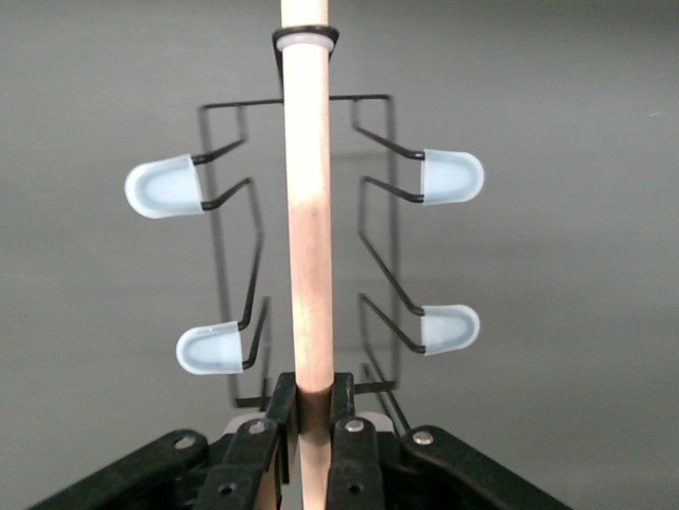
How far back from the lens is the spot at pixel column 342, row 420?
12.3 centimeters
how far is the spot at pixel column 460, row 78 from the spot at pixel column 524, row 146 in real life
11.5 centimeters
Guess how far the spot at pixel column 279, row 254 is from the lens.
52.2 centimeters
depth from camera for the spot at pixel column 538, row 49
47.6 centimeters
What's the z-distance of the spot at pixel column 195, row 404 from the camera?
57.1 centimeters
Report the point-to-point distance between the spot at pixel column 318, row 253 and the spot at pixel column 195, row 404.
51.7 centimeters
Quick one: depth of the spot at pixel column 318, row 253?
13.8 centimeters
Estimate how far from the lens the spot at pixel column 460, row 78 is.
48.0 centimeters
